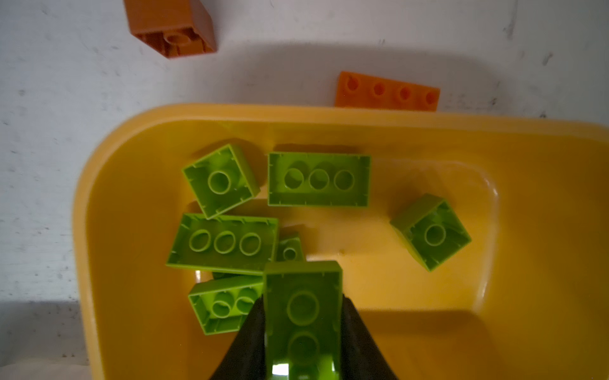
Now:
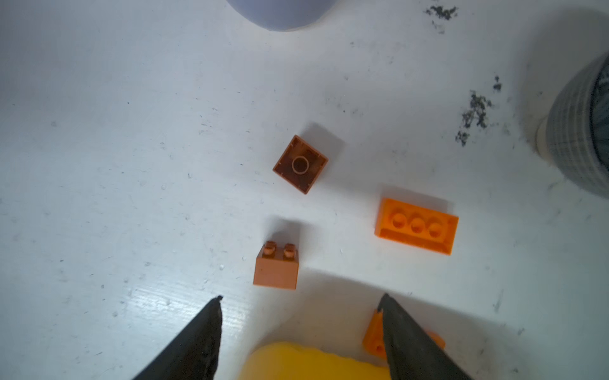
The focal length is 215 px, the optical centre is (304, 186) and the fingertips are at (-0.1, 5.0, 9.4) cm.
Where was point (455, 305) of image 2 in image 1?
[450, 43]
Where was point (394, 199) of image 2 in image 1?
out of view
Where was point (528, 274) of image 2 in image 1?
out of view
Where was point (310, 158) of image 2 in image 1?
out of view
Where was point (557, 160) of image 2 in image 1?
out of view
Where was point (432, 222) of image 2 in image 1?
out of view
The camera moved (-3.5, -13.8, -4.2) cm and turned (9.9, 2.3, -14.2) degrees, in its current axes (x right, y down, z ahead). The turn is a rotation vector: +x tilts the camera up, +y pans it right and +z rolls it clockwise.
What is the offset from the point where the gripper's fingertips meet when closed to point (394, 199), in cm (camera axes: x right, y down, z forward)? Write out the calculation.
Match in image 1: out of view, so can't triangulate
Depth ≈ 17.7 cm
Right of the camera = (x − centre x) × depth ÷ focal length = (394 − 304) × 17.7 ÷ 215 = 7.4 cm
Down from the camera = (y − centre y) × depth ÷ focal length = (199 − 186) × 17.7 ÷ 215 = 1.1 cm
From the fingertips = (right, down, depth) − fingertips = (7.4, 1.1, 17.7) − (-0.1, 5.0, 9.4) = (7.5, -3.9, 8.3) cm
Is that point where the fingertips would close? no
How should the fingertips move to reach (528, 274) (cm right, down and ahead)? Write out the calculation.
Match in image 1: out of view, so can't triangulate
Depth ≈ 19.6 cm
Right of the camera ≈ 20.6 cm
Down from the camera ≈ 7.6 cm
From the fingertips = (right, down, depth) − fingertips = (20.6, 7.6, 19.6) − (-0.1, 5.0, 9.4) = (20.7, 2.6, 10.2) cm
Is that point where the fingertips would close? no
